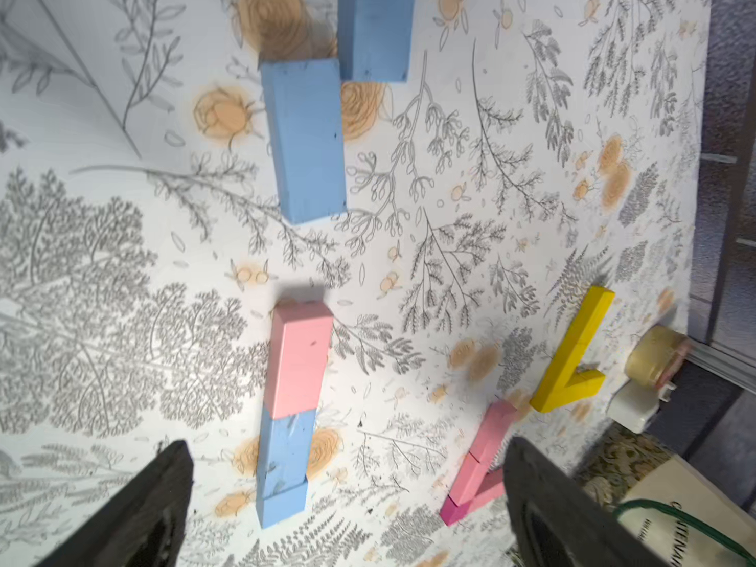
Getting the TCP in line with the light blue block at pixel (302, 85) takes 0.02 metres left and 0.08 metres up.
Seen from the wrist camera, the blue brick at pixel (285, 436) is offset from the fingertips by 0.03 metres left.
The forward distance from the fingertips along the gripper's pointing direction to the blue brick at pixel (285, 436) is 0.07 metres.
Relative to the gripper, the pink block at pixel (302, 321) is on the left.
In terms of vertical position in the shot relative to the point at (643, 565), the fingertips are further up.
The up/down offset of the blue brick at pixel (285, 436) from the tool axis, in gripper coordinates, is 0.09 metres down.
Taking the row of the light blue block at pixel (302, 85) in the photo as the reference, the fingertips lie below it.
